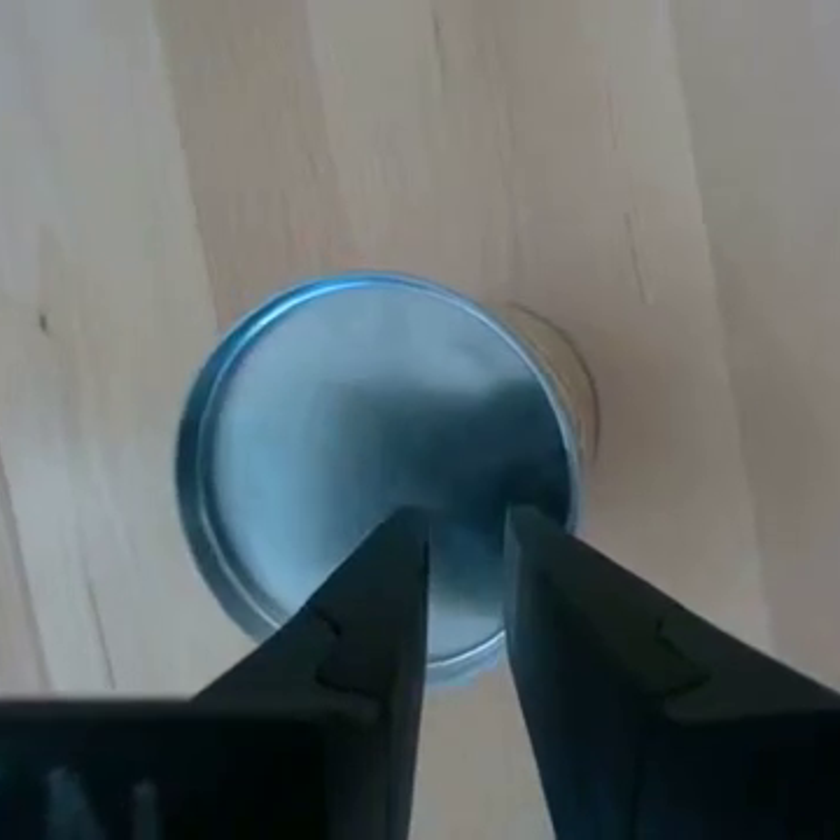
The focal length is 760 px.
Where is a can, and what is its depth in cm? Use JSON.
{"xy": [390, 395], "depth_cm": 12.1}
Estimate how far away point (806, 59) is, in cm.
17.8
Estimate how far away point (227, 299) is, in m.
0.231
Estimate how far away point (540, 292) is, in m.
0.202
